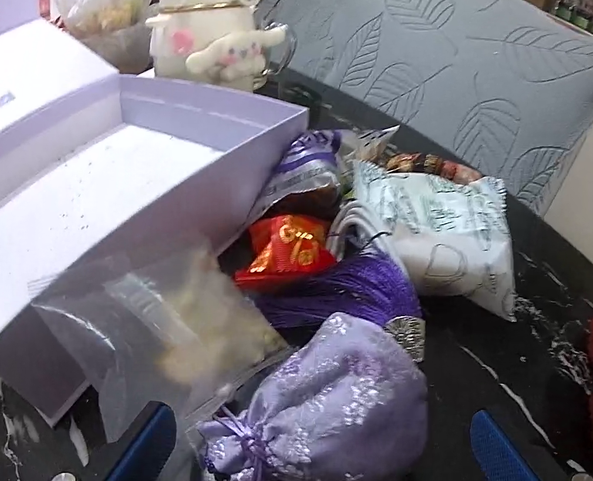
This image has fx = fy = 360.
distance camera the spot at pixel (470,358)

158 mm

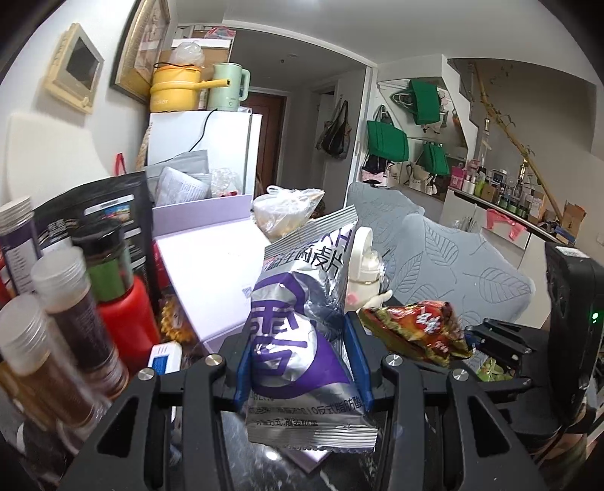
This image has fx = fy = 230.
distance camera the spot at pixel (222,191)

707 mm

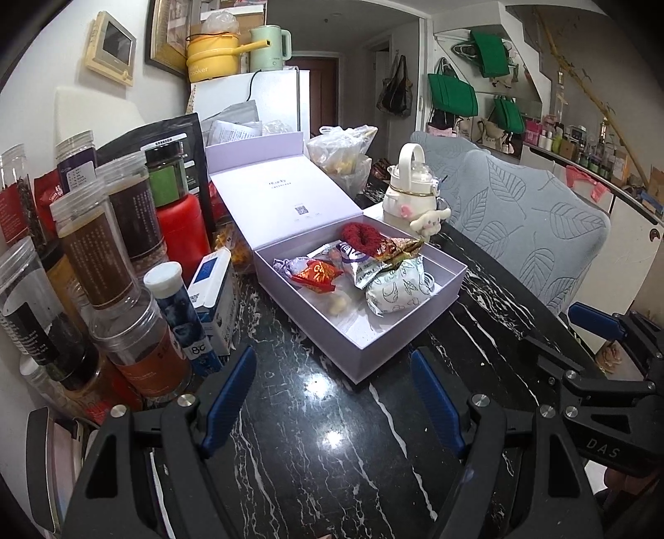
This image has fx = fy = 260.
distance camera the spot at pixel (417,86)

1527 mm

